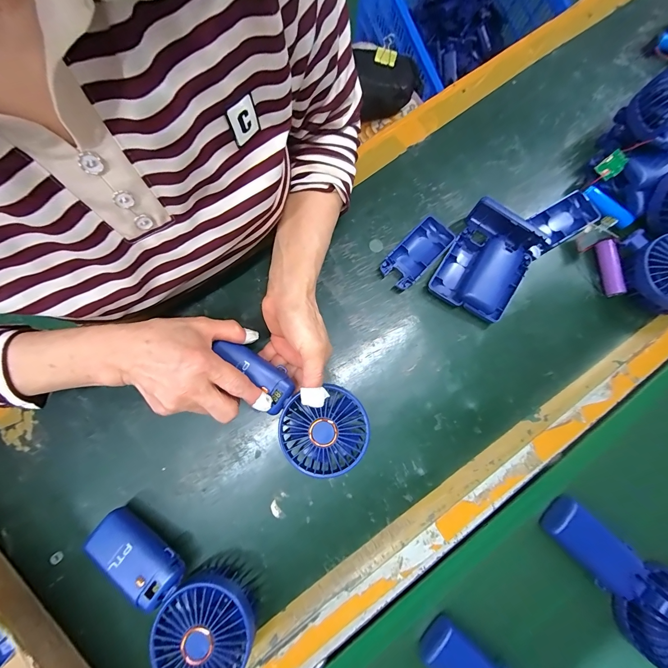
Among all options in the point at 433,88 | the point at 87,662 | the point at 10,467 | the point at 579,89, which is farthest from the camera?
the point at 433,88

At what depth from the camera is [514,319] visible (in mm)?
364

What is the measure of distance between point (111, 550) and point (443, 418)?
0.352 m

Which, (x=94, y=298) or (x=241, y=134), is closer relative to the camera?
(x=241, y=134)

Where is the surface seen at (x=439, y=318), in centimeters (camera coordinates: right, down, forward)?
(12.3, -1.8, 35.6)

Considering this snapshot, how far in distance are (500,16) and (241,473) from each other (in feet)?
5.343

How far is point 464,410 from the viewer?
340 millimetres

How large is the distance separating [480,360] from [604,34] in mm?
540

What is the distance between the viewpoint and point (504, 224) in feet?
1.206

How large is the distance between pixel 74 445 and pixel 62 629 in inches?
6.76

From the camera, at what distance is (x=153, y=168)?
0.194m

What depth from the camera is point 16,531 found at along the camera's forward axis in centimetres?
31.8

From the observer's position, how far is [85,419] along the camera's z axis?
1.096 feet

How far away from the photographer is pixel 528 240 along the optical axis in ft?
1.163

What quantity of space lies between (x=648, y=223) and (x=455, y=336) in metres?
0.268

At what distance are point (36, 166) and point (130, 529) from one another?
31.0cm

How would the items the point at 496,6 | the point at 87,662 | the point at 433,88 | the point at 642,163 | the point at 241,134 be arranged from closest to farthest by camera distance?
the point at 241,134 < the point at 87,662 < the point at 642,163 < the point at 433,88 < the point at 496,6

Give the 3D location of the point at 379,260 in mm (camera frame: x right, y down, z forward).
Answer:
(55, -89, 369)

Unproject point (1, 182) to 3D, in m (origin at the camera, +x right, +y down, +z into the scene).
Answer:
(-0.177, -0.081, 0.162)

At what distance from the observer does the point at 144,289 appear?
0.256 metres

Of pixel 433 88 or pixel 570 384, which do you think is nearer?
pixel 570 384

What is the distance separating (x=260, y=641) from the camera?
0.966 feet

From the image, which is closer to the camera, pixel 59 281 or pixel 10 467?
pixel 59 281
